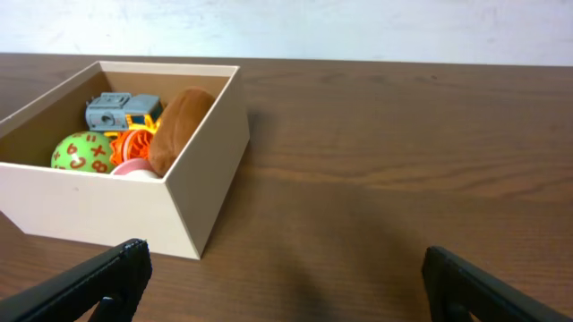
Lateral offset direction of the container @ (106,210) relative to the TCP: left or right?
Left.
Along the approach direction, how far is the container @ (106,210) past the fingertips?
12.4 centimeters.
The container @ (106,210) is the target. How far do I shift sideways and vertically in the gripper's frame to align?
14.5 centimeters left / 6.4 centimeters down.
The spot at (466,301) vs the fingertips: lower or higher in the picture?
Lower.
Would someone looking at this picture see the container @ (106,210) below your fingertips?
No.
